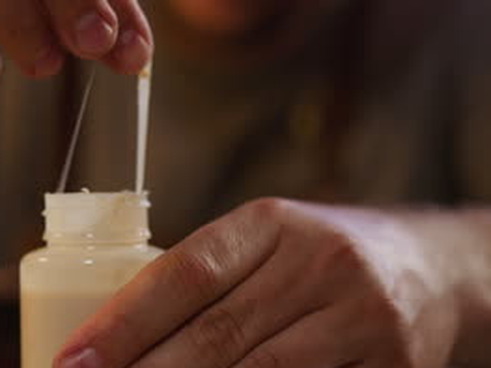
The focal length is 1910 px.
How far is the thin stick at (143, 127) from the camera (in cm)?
60.4
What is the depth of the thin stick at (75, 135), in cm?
62.7
